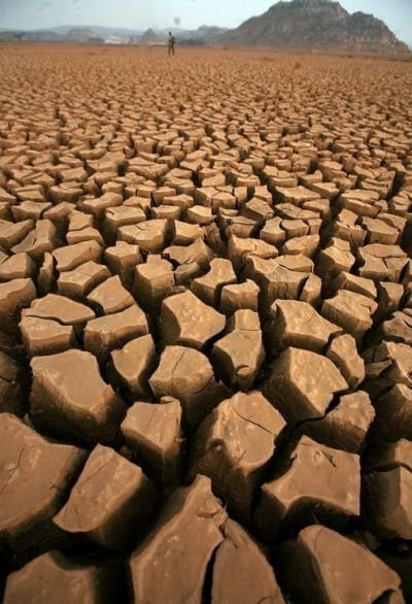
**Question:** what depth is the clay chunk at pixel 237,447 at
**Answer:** Approx. 867 mm.

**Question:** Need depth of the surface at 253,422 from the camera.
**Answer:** Approx. 912 mm.

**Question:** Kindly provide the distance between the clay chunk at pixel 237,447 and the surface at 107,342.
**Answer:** Approx. 458 mm.

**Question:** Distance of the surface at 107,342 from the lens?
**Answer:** Approx. 1133 mm.

